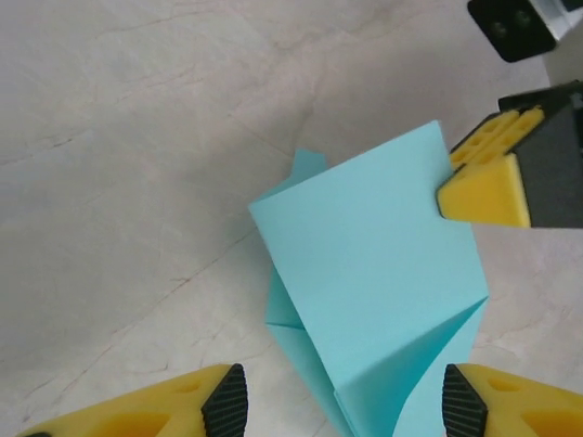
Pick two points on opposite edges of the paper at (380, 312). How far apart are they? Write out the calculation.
True size ≈ 10.9 cm
Edge pixels: (275, 336), (486, 289)
Size in the image = √((486 - 275)² + (336 - 289)²) = 216 px
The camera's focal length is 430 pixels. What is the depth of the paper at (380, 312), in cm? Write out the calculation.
Distance = focal length × true size / size in the image = 430 × 10.9 / 216 = 21.7 cm
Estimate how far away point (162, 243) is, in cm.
19.6
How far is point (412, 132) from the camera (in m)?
0.193
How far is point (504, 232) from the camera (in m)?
0.337
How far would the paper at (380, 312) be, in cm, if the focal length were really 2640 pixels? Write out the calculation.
Distance = focal length × true size / size in the image = 2640 × 10.9 / 216 = 133.2 cm
